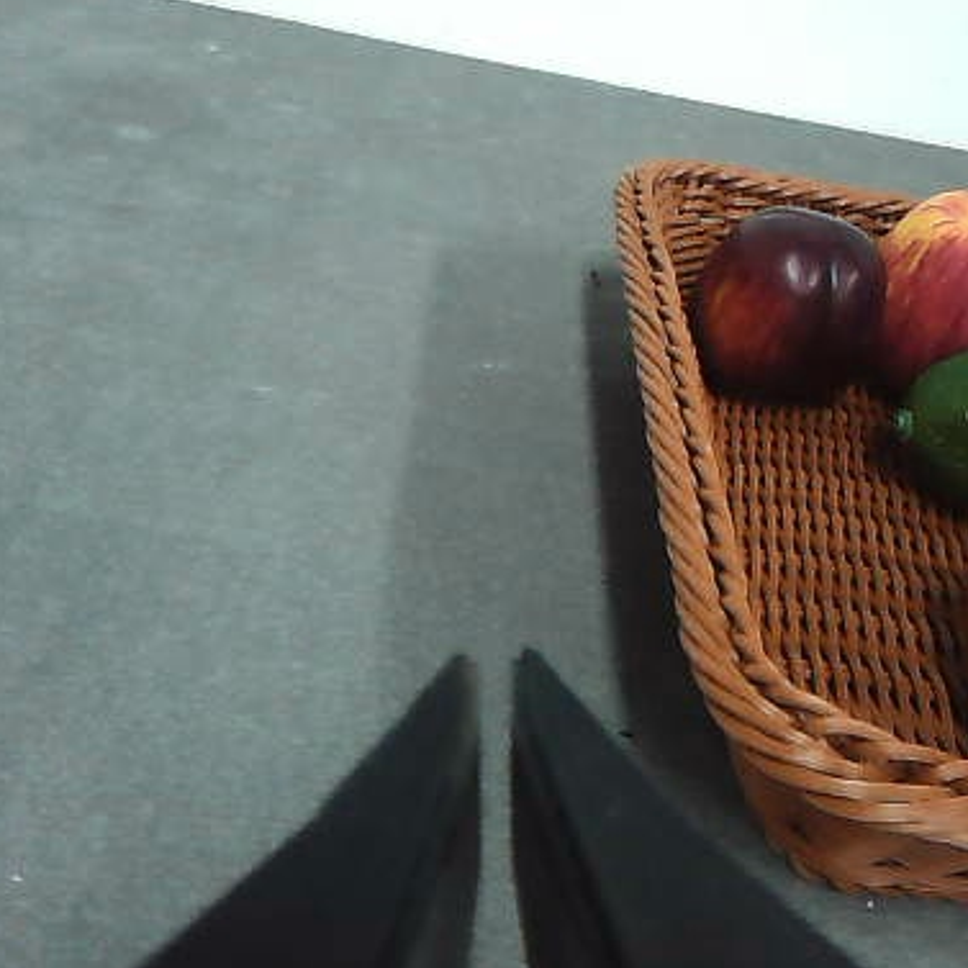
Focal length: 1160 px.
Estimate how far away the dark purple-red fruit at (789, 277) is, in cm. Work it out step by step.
Actual size ~ 6.2 cm
Endpoints: (789, 209), (789, 396)
Size in the image = 396 - 209 = 187 px
Depth = focal length * actual size / size in the image = 1160 * 6.2 / 187 = 38.5 cm
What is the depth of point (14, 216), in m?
0.42
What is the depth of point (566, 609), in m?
0.30
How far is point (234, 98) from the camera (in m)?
0.56
